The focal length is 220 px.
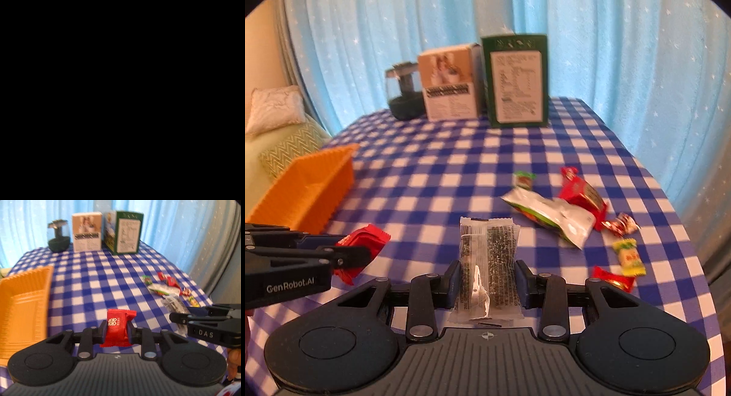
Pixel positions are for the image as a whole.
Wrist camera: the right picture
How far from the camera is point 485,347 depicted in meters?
0.05

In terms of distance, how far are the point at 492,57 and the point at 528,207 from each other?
30.5 centimetres

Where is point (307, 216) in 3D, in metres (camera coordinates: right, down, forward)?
(-0.252, 0.008, 0.245)

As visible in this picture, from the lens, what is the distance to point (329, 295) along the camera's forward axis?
0.708 ft

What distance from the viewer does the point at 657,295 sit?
180 mm

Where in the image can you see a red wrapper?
(614, 278)

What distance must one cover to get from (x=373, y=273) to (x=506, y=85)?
1.309ft

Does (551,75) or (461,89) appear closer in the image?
(461,89)

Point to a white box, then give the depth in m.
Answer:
[450,82], 0.476 m

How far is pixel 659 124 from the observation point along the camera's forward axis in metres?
0.57

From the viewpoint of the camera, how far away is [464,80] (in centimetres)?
46.7

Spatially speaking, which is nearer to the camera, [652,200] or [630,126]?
[652,200]

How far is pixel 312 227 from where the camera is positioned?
0.863 feet

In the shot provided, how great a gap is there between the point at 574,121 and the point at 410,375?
1.812 ft

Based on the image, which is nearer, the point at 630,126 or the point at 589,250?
the point at 589,250

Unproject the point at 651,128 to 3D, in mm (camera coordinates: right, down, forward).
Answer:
(573, -285, 601)

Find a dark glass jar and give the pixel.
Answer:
[405, 91]

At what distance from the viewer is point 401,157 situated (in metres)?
0.42

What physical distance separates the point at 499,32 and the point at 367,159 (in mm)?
520

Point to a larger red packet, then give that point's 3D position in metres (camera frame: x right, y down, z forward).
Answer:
(583, 195), at (0.113, -0.018, 0.250)

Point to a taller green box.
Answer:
(517, 80)

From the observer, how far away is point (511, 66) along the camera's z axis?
371 mm

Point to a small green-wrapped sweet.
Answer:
(524,179)
